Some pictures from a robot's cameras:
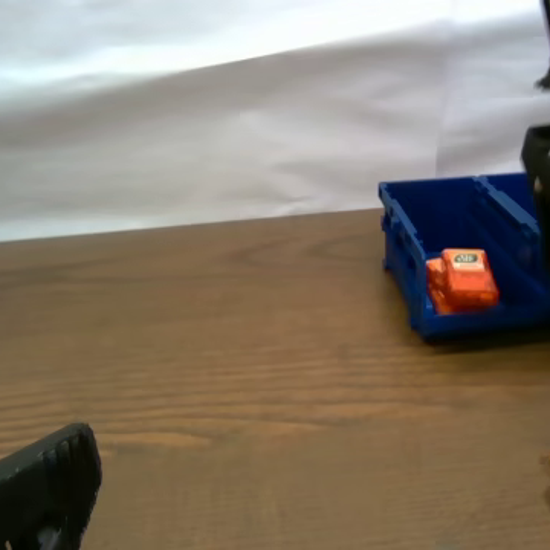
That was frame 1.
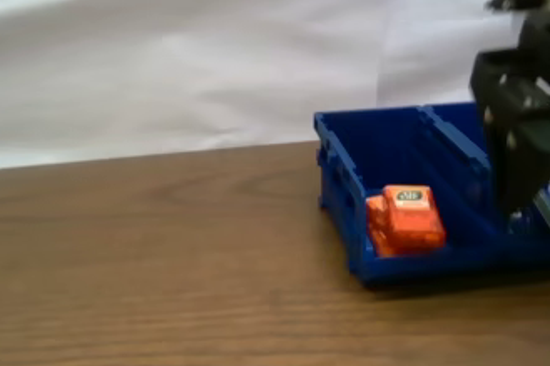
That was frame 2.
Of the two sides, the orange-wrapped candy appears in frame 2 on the right.
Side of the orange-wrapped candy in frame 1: right.
